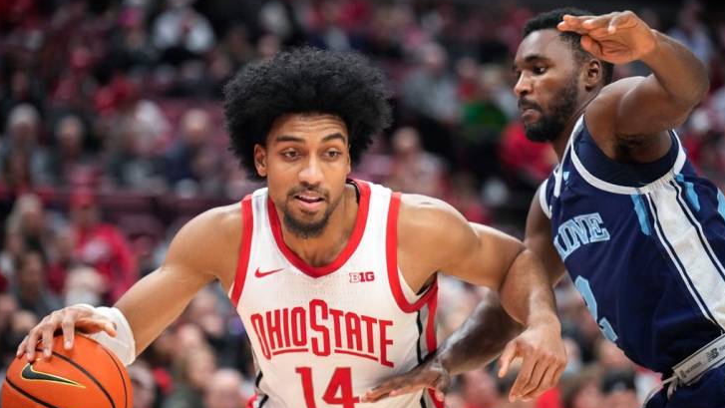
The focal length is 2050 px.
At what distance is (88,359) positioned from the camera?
822 cm

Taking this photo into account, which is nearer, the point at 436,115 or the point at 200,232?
the point at 200,232

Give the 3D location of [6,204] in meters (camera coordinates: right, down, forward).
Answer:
(-3.51, 0.00, 20.25)

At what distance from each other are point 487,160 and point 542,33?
19.0m

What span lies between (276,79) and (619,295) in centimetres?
192

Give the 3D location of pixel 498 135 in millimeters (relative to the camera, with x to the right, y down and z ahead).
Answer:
(1898, -963, 28753)

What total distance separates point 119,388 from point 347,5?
25.0m

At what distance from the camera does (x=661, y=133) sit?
25.5ft

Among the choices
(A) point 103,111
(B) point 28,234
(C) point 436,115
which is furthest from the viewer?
(C) point 436,115

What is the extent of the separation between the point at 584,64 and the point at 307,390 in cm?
188

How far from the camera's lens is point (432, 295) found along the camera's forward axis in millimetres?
9360

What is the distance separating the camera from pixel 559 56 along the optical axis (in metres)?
8.92

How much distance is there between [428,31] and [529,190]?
7.10 metres

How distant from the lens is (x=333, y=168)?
28.6ft

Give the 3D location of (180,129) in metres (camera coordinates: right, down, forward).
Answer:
(-2.24, -0.92, 25.23)

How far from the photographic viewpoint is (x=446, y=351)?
9.46 m

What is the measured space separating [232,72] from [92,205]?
6.55 meters

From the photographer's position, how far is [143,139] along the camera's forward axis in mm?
23918

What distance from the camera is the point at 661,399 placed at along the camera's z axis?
327 inches

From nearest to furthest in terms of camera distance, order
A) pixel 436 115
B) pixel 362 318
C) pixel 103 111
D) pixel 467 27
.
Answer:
pixel 362 318 < pixel 103 111 < pixel 436 115 < pixel 467 27

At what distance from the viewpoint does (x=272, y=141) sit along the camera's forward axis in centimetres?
890

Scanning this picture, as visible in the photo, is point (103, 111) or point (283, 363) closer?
point (283, 363)
